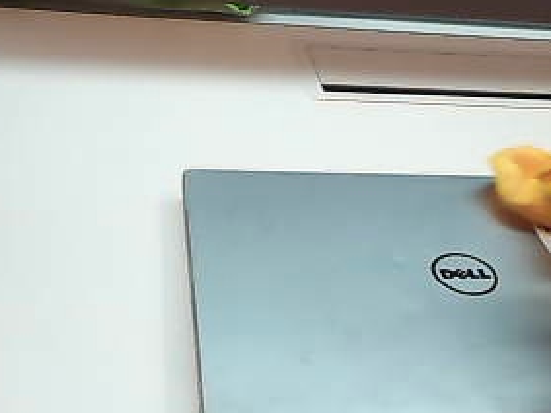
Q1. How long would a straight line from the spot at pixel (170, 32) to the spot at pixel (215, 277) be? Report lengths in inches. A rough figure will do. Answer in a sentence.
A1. The real-world distance between the spot at pixel (170, 32) and the spot at pixel (215, 277) is approximately 15 inches.

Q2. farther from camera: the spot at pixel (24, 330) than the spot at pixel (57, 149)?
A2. No.

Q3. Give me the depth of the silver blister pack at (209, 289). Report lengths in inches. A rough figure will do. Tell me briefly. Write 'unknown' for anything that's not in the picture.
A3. unknown

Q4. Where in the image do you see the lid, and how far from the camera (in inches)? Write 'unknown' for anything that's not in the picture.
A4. (355, 293), 19 inches

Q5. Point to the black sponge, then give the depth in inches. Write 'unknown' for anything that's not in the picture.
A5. unknown

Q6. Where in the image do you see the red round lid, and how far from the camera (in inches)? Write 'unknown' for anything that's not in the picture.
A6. unknown

